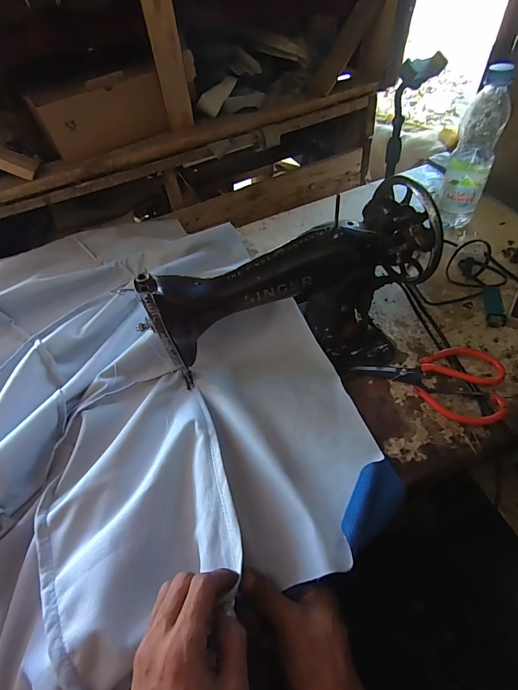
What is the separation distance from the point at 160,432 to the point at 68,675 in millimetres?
229

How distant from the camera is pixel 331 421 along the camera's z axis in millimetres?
451

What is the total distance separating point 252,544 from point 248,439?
0.378 feet

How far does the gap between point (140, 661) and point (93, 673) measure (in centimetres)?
9.0

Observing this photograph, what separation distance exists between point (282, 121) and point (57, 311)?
0.595m

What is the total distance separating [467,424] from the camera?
1.404 feet

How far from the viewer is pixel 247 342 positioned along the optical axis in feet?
1.718

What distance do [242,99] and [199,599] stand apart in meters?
0.858

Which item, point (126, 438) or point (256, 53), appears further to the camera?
point (256, 53)

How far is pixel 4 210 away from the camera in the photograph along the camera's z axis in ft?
2.177

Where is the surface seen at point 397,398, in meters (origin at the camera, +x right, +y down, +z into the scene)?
(0.183, 0.071, 0.464)

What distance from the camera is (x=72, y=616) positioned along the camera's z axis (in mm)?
316

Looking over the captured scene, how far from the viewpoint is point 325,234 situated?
0.401 meters

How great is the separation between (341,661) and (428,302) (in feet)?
1.507

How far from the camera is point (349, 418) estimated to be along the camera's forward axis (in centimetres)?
44.8

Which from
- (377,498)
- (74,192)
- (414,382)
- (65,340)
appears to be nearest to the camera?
(377,498)

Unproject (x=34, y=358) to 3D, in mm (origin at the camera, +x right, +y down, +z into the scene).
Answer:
(-323, 19, 507)

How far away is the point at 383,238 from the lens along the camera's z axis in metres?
0.403

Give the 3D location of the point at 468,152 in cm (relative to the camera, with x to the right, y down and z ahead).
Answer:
(33.3, -30.6, 56.0)

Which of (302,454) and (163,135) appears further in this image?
(163,135)

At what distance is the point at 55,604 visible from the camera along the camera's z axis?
1.072 ft

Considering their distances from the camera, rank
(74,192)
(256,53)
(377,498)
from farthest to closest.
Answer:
(256,53) > (74,192) > (377,498)
